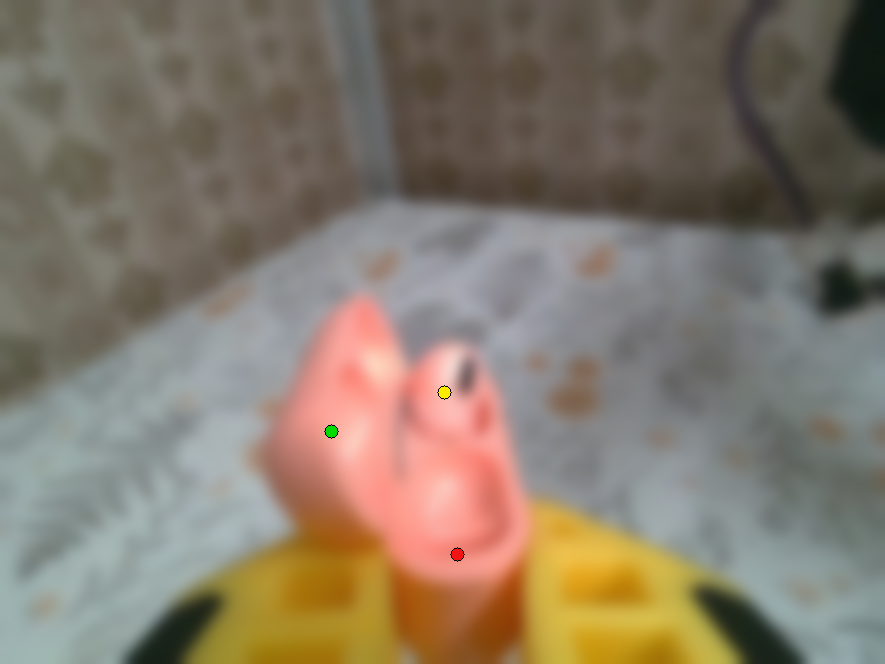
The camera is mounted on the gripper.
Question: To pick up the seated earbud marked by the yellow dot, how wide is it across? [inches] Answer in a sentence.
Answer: The seated earbud marked by the yellow dot measures 0.6 in across.

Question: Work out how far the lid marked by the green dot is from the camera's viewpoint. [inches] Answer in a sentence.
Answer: Looking through the camera, the lid marked by the green dot is about 2.7 in away.

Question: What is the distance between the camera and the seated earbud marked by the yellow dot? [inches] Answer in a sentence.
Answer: Measured from the camera, the seated earbud marked by the yellow dot is 3.9 in away.

